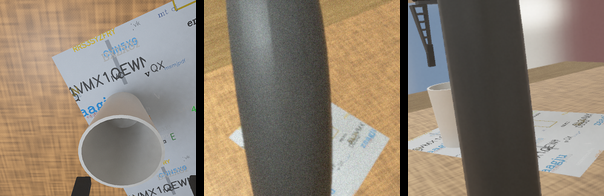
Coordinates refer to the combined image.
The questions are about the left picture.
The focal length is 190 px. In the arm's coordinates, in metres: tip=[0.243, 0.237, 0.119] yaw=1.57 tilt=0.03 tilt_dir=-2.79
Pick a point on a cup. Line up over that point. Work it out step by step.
Cup: pixel (121, 143)
Spot straight below the gripper: (133, 109)
Error right in the image ≈ -0.016 m
Error up in the image ≈ -0.033 m
Image right, in the arm's axes = (cos(yaw), sin(yaw)) = (cos(1.57), sin(1.57)) = (0.001, 1.000)
Image up, in the arm's axes = (-sin(yaw), cos(yaw)) = (-1.000, 0.001)
Move = error right * image right + error up * image up = -0.016 * (0.001, 1.000) + (-0.033) * (-1.000, 0.001) = (0.033, -0.016) m
Goal = tip + move = (0.243, 0.237) + (0.033, -0.016) = (0.276, 0.221) m
Distance to move = sqrt(0.033^2 + (-0.016)^2) = 0.037 m
Lined up already (within 0.02 m)? 0.037 >= 0.02, so no
